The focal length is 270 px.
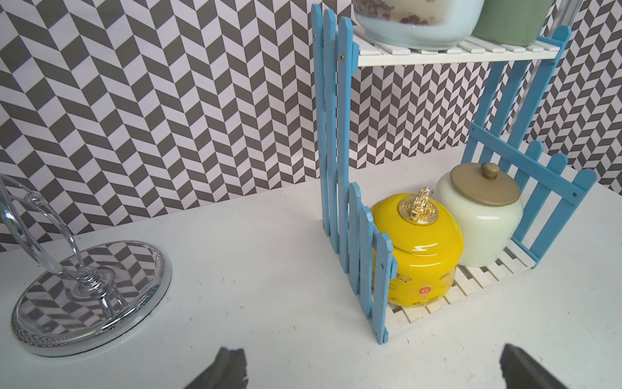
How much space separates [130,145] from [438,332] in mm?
499

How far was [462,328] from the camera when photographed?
0.314 m

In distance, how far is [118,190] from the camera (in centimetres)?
47.9

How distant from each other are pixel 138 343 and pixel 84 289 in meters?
0.098

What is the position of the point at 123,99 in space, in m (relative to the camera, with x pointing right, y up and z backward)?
(-0.245, 0.118, -0.420)

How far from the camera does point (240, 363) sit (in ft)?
0.297

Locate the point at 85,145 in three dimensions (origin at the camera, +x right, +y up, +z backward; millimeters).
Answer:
(-301, 62, -435)

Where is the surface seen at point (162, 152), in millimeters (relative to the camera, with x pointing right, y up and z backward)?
(-223, 59, -467)

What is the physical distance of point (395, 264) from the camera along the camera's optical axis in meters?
0.230

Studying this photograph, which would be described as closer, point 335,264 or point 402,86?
point 335,264

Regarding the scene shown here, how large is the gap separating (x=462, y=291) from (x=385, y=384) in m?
0.164

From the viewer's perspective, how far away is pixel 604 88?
0.534 metres

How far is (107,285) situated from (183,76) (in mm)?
276

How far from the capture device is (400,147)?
63.2cm

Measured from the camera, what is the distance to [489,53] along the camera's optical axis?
26.0cm

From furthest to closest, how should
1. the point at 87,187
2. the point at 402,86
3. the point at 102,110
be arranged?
the point at 402,86, the point at 87,187, the point at 102,110

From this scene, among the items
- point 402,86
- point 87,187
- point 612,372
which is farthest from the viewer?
point 402,86

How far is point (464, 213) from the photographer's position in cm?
33.2

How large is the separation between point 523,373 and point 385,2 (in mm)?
246

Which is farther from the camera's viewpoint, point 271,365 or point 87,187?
point 87,187

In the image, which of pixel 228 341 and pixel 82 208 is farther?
pixel 82 208

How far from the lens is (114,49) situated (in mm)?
390

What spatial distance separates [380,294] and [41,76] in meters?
0.460
